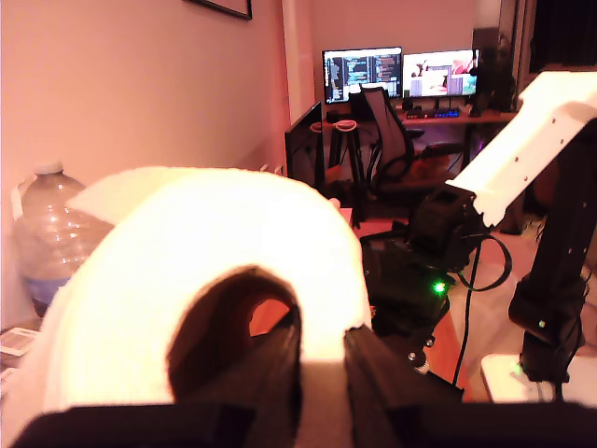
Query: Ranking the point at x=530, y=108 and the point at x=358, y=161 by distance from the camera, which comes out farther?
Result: The point at x=358, y=161, by depth.
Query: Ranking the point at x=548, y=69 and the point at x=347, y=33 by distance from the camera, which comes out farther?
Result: The point at x=347, y=33, by depth.
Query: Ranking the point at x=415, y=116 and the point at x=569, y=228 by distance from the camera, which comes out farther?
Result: The point at x=415, y=116, by depth.
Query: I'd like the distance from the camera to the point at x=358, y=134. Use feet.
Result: Depth: 8.7 feet.
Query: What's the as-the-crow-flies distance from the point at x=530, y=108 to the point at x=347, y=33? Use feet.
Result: They're about 7.6 feet apart.
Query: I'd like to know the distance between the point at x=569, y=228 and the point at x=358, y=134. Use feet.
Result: Looks like 7.2 feet.
